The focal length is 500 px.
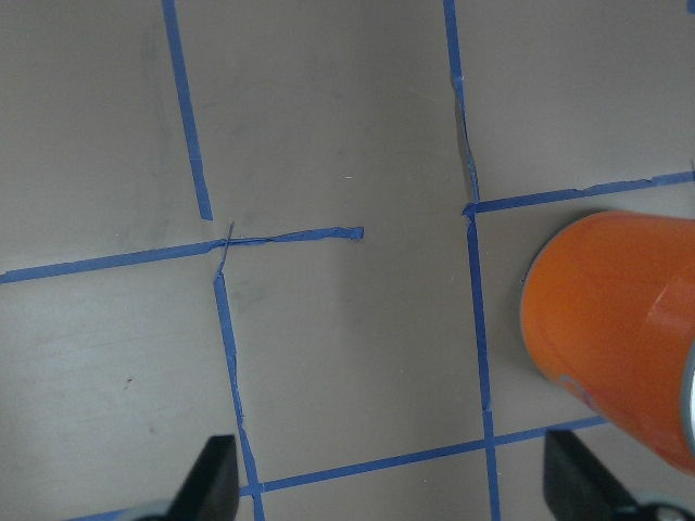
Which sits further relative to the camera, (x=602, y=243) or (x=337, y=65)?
(x=337, y=65)

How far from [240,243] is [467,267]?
213mm

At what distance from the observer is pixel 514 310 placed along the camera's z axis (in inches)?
19.40

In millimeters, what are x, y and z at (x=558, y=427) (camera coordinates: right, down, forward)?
(215, 170, 517)

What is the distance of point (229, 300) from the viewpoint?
456mm

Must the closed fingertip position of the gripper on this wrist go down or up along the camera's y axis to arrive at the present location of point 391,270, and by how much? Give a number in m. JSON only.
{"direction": "up", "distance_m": 0.050}

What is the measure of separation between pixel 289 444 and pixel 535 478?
25.9 centimetres

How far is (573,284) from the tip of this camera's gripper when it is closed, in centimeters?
30.7

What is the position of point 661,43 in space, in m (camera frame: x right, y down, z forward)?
(0.295, -0.206, 0.473)

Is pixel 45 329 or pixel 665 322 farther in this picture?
pixel 45 329

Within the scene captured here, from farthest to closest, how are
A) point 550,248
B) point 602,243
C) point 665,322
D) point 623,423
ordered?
point 550,248 > point 602,243 > point 623,423 > point 665,322

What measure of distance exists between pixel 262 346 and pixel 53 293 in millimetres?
186

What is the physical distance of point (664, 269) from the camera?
341mm

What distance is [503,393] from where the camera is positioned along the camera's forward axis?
50.4cm

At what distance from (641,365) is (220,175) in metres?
0.353

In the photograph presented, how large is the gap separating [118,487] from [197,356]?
0.146 metres

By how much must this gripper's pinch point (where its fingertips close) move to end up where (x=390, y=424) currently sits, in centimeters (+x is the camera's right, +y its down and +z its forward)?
(2.8, 10.2, 33.3)

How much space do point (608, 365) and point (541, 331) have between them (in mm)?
91

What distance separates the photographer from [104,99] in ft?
1.376

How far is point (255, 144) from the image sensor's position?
44.0 cm

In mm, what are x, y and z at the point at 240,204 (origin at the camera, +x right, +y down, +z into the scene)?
(-96, -51, 445)

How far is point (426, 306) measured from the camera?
1.577ft

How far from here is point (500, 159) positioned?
0.469 meters

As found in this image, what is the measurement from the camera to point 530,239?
0.484 metres

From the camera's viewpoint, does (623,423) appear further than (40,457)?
No

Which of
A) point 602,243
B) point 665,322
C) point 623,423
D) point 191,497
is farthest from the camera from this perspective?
point 602,243

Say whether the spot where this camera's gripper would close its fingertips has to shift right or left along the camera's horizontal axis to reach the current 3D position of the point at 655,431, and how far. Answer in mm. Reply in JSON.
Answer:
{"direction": "right", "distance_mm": 188}
